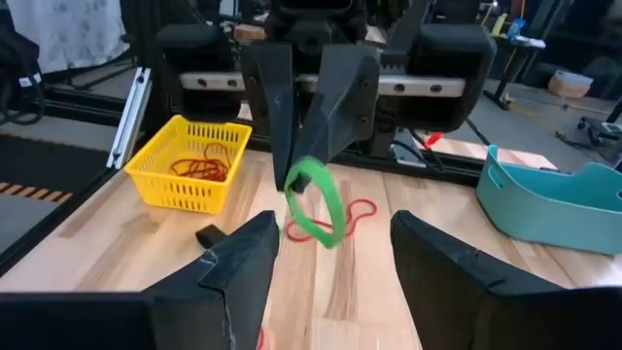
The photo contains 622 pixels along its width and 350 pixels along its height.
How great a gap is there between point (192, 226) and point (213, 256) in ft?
1.02

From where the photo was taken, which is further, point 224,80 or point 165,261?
point 165,261

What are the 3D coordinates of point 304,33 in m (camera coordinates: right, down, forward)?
(-0.002, -0.077, 0.176)

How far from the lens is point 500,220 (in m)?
0.43

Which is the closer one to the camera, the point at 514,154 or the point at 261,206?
the point at 261,206

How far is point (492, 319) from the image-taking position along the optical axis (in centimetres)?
5.9

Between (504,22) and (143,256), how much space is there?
4.44 m

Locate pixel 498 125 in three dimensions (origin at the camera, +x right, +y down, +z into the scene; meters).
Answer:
(1.998, -0.491, 3.326)

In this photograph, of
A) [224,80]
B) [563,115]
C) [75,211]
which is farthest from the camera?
[563,115]

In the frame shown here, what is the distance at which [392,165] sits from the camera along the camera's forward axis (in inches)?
20.55

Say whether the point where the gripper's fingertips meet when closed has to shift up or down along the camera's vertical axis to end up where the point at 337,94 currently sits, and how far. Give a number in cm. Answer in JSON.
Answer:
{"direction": "up", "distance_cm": 5.6}

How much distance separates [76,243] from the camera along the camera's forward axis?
313mm

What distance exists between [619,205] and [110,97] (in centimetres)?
82.5

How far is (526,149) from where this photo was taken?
2.89 metres

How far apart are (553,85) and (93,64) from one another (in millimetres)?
5546

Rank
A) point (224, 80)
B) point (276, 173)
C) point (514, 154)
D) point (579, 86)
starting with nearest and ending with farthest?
point (276, 173), point (224, 80), point (514, 154), point (579, 86)

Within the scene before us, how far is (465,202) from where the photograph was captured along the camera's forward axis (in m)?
0.48

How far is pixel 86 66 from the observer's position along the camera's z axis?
276.0cm

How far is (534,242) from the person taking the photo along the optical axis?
1.399 ft

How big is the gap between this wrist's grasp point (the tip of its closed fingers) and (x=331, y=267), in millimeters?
245

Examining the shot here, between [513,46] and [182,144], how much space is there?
451.1 centimetres

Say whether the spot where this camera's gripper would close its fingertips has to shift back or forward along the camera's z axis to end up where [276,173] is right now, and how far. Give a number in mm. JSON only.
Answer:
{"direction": "forward", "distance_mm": 24}

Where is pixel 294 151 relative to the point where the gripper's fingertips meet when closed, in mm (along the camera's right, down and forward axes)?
(-17, -28, 28)

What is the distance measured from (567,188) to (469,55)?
0.49m

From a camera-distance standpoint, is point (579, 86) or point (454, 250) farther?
point (579, 86)

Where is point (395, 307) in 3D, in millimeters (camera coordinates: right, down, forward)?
(84, 132, 308)

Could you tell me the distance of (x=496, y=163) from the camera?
0.45 m
